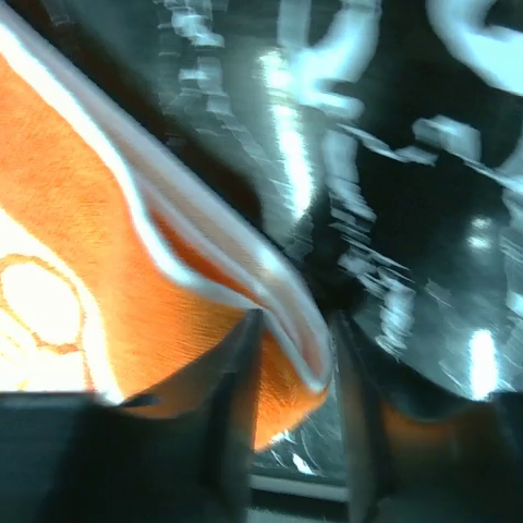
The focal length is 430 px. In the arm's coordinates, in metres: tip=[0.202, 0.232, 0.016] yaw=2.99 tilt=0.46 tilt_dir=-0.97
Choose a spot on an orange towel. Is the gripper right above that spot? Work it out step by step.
Orange towel: pixel (63, 305)
Spot straight below the gripper: (296, 321)
Error right in the image ≈ -0.086 m
Error up in the image ≈ 0.000 m
Image right, in the arm's axes = (cos(yaw), sin(yaw)) = (cos(2.99), sin(2.99)) = (-0.989, 0.151)
Image up, in the arm's axes = (-sin(yaw), cos(yaw)) = (-0.151, -0.989)
Move = error right × image right + error up × image up = -0.086 × (-0.989, 0.151) + 0.000 × (-0.151, -0.989) = (0.085, -0.013) m
Goal = tip + move = (0.202, 0.232) + (0.085, -0.013) = (0.287, 0.219) m
Length of the move = √(0.085² + (-0.013)²) = 0.086 m
Lined up (within 0.02 m)? 0.086 ≥ 0.02, so no
